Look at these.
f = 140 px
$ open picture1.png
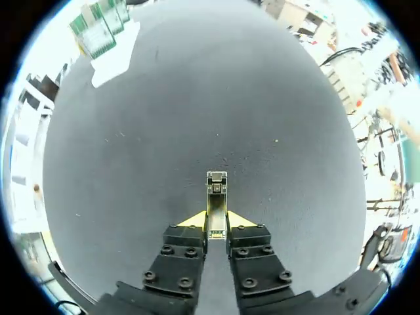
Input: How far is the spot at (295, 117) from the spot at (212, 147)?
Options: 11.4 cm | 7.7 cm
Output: 11.4 cm
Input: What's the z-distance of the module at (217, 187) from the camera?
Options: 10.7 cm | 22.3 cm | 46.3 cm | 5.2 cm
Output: 10.7 cm
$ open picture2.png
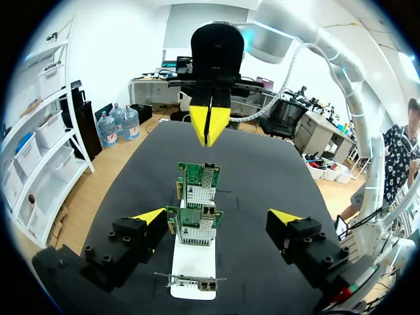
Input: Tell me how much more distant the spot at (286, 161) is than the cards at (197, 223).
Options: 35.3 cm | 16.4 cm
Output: 35.3 cm
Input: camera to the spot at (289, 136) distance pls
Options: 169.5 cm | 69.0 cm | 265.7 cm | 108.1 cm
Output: 169.5 cm
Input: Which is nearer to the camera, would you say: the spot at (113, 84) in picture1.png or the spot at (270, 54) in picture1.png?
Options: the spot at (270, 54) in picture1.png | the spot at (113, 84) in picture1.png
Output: the spot at (113, 84) in picture1.png
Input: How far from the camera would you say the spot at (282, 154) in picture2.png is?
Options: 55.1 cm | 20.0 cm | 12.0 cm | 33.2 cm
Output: 55.1 cm
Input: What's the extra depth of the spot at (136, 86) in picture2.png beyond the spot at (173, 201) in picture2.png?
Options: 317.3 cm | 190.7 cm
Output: 190.7 cm
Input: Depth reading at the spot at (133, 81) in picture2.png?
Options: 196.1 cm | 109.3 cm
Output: 196.1 cm
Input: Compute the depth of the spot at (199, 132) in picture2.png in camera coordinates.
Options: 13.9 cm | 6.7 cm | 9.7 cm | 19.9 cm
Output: 13.9 cm
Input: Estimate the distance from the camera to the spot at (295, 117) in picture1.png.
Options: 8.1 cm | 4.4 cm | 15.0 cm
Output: 15.0 cm
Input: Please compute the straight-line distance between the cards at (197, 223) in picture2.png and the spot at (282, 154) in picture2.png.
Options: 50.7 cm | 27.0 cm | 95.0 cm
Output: 50.7 cm
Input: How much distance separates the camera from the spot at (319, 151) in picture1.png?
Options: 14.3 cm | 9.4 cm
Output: 14.3 cm
